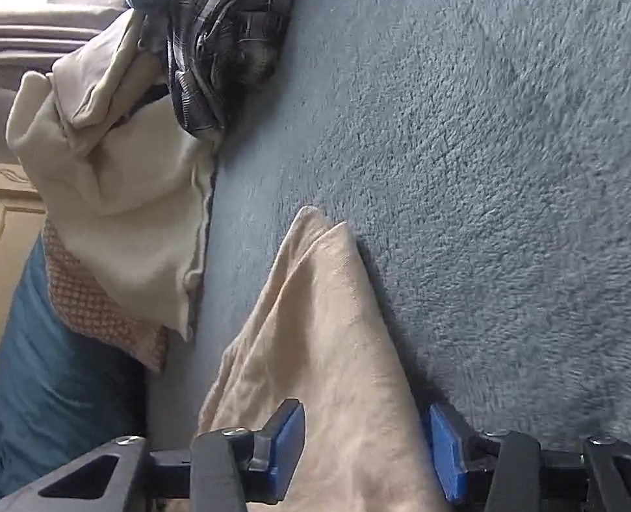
Q1. Would you say the spot at (219, 411) sits under 25 in away from the camera?
A1. yep

Q2. Compute the depth difference, the spot at (221, 344) minus the spot at (190, 474).
A2. Depth difference is 11.0 in.

Q3. So how far away from us is the spot at (88, 97) in this picture?
A3. It's 20.9 in away.

Q4. How do the spot at (333, 2) and the spot at (600, 451) compare, which is closer to the camera?
A4. The spot at (600, 451) is closer to the camera.

